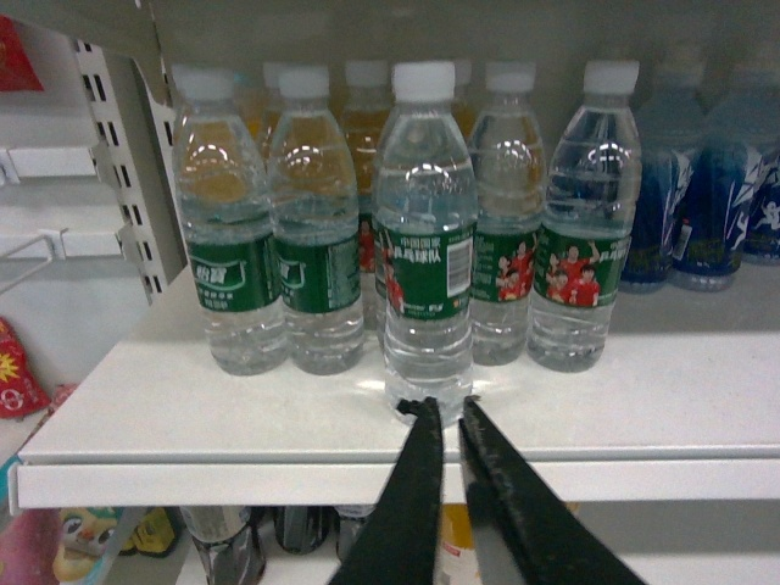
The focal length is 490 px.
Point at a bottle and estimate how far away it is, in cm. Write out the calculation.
Pixel: (597, 157)
Edge pixels: (563, 371), (612, 61)
Apparent size = √((612 − 563)² + (371 − 61)²) = 314 px
Actual size ≈ 22.1 cm
Depth = focal length × actual size / apparent size = 490 × 22.1 / 314 = 34.5 cm
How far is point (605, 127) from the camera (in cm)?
31.2
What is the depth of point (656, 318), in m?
0.459
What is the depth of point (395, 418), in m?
0.345
